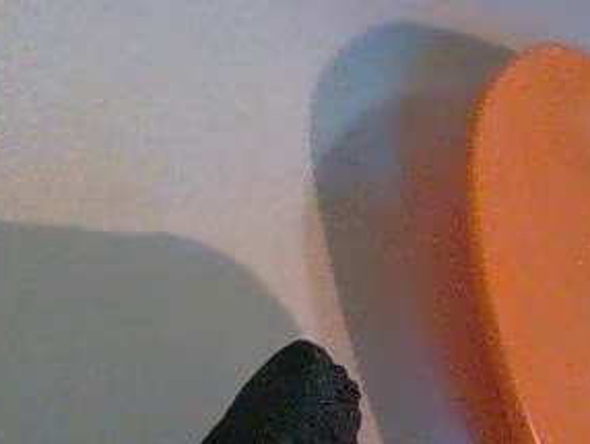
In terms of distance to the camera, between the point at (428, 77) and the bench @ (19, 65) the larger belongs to the point at (428, 77).
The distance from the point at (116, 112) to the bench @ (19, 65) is 1.6 cm.
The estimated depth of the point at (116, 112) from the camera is 14.6 cm.
